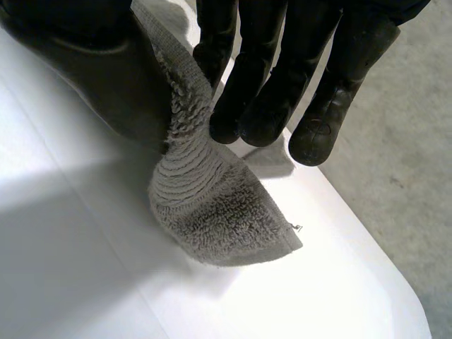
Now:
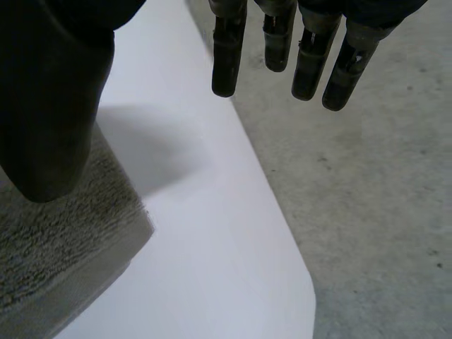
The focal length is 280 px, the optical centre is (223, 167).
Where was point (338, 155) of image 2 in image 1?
[407, 174]
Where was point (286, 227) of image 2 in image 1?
[376, 244]
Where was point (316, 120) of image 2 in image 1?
[380, 150]
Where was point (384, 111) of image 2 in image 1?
[438, 132]
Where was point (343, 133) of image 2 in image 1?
[406, 156]
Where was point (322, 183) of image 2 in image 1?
[398, 200]
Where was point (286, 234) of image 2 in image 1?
[378, 249]
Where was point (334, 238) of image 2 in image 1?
[423, 246]
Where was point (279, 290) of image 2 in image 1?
[391, 295]
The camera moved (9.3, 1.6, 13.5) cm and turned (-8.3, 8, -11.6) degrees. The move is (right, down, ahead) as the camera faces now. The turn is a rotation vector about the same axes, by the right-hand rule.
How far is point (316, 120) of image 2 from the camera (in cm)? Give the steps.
In image 1: (380, 150)
Lens distortion: small
Without the rotation = (380, 150) rotated by (8.3, -8, 11.6) degrees = (338, 138)
Shift in x = 338 - 316 = 22 px
Pixels from centre = 338 - 223 = 115 px
Depth = (focal length × move right - pixels from centre × move ahead) / shift = (280 × 9.3 - 115 × 13.5) / 22 = (2604 - 1552.5) / 22 = 1051.5 / 22 = 47.8 cm
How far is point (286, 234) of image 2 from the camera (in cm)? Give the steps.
In image 1: (378, 249)
Lens distortion: small
Without the rotation = (378, 249) rotated by (8.3, -8, 11.6) degrees = (313, 226)
Shift in x = 313 - 286 = 27 px
Pixels from centre = 313 - 223 = 90 px
Depth = (focal length × move right - pixels from centre × move ahead) / shift = (280 × 9.3 - 90 × 13.5) / 27 = (2604 - 1215) / 27 = 1389 / 27 = 51.4 cm
